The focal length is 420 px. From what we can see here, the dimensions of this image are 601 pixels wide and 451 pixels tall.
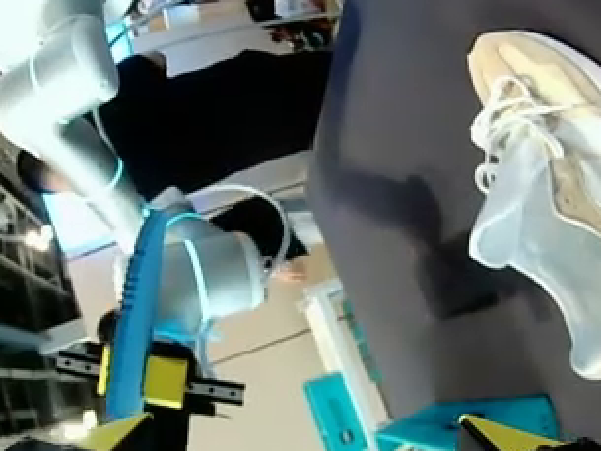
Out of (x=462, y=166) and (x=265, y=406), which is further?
(x=265, y=406)

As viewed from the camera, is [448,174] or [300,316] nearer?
[448,174]

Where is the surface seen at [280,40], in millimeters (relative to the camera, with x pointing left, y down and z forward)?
(145, -1349, 2817)

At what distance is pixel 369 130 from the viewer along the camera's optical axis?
26.93 inches

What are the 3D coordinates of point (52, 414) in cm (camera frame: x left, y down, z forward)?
(454.2, 329.6, 599.9)

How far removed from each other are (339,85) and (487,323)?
486 mm

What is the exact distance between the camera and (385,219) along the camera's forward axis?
732mm

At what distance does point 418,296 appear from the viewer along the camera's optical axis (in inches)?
26.89

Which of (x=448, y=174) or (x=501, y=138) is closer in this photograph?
(x=501, y=138)

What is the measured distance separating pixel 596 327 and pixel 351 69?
57.2 cm

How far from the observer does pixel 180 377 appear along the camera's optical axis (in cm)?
25.0

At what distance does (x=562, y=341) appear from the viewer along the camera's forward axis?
36.5 centimetres

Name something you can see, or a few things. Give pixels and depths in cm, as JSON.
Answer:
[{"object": "shoe", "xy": [576, 207], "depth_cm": 20.7}]

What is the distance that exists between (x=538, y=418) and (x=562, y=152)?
1.098 feet

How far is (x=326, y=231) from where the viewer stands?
3.648ft

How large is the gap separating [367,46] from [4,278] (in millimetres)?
7153

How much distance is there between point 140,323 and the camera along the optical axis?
6.04 inches

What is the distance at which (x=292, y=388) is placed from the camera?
7.324 feet
